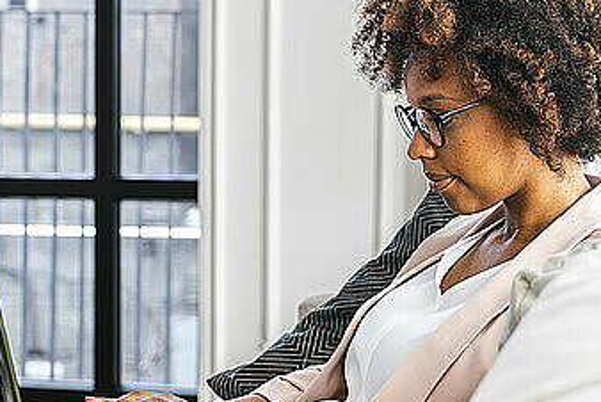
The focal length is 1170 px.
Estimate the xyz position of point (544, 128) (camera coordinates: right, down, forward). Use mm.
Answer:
(308, -91, 1469)

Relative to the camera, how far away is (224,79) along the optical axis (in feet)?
8.60

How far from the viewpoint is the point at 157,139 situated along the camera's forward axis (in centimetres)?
399

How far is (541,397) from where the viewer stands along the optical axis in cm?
54

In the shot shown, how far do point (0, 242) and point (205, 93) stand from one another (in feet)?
5.71

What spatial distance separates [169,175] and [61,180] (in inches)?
14.9

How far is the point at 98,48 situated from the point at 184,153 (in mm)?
458

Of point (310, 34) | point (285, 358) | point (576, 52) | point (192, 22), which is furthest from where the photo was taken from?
point (192, 22)

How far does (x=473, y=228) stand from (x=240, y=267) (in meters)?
1.04

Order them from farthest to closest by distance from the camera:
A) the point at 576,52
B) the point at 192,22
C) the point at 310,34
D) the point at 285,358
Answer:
the point at 192,22
the point at 310,34
the point at 285,358
the point at 576,52

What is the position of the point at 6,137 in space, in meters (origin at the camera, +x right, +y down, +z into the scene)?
(-1.03, -0.22, 4.08)

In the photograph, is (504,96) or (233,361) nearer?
(504,96)

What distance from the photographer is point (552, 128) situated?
1.46 meters

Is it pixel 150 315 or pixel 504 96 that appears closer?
pixel 504 96

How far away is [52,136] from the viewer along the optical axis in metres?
4.05

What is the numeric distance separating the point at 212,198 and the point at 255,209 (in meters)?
0.10

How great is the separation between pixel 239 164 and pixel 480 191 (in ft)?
3.88

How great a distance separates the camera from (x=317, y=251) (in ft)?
8.53

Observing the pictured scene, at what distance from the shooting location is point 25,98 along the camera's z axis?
407 cm

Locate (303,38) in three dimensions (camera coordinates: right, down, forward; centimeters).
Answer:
(1, -36, 259)

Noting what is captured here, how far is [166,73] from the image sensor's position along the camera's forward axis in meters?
4.00

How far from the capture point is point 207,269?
2.66 metres

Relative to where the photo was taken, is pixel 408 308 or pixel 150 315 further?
pixel 150 315
